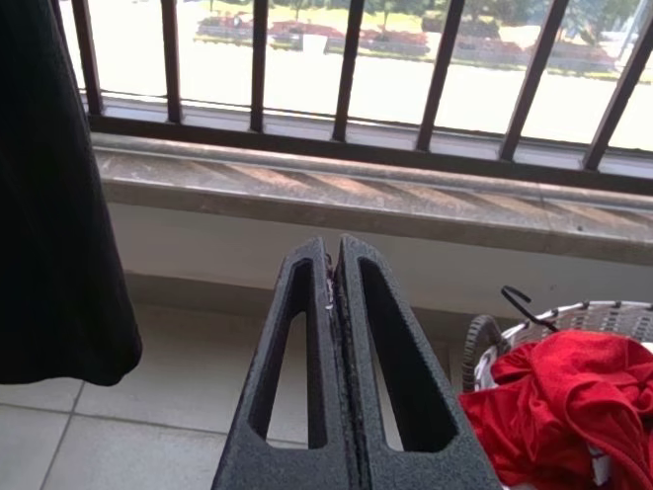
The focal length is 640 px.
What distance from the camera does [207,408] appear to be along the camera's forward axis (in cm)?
98.0

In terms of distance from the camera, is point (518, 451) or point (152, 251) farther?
point (152, 251)

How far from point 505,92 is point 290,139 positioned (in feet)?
1.049

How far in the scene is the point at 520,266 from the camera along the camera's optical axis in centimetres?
101.1

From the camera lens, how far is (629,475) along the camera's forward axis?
1.744ft

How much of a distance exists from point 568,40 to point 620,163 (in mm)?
215

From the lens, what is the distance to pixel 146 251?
1042 mm

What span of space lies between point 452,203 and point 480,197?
0.160 ft

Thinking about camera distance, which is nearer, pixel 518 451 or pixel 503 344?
pixel 518 451

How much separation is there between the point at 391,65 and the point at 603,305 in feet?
1.440

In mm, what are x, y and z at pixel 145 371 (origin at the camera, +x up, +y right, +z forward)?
(-207, -295, 1019)

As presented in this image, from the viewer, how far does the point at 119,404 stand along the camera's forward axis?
963mm

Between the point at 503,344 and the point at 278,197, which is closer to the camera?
the point at 503,344

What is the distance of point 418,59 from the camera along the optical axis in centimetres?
94.3

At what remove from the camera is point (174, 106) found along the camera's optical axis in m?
0.962

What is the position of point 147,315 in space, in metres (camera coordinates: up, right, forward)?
(-0.124, -0.315, 1.107)

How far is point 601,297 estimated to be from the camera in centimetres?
104.6
